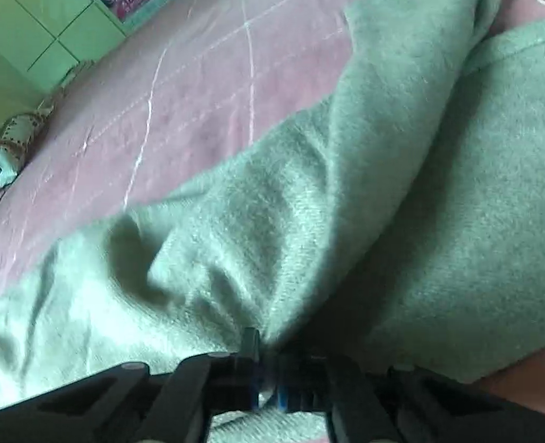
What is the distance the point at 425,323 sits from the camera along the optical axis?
0.120 m

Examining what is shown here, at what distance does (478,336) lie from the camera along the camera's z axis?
4.44 inches

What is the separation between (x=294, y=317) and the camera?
0.136 meters

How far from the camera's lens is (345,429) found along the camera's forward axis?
6.2 centimetres

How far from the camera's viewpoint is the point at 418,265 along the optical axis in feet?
0.433

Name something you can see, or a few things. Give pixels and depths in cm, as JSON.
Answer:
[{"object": "pants", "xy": [516, 182], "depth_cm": 13.0}, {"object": "bed", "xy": [225, 61], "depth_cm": 39.4}]

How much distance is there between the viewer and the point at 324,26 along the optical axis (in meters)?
0.314

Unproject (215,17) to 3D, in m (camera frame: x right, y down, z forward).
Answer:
(-0.085, -0.311, 0.542)

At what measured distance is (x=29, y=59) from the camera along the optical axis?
161.7cm

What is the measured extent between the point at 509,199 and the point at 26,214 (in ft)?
2.147

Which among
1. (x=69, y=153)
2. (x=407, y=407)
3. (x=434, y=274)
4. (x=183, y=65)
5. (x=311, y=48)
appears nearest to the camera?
(x=407, y=407)

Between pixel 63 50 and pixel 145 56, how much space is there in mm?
1359

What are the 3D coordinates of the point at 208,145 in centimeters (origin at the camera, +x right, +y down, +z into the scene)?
(-4.9, -6.0, 30.2)

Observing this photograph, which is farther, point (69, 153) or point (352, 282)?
point (69, 153)

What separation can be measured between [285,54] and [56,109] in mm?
1084

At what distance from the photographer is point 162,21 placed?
0.861 m

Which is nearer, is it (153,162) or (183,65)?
(153,162)

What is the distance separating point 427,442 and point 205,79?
1.313 feet
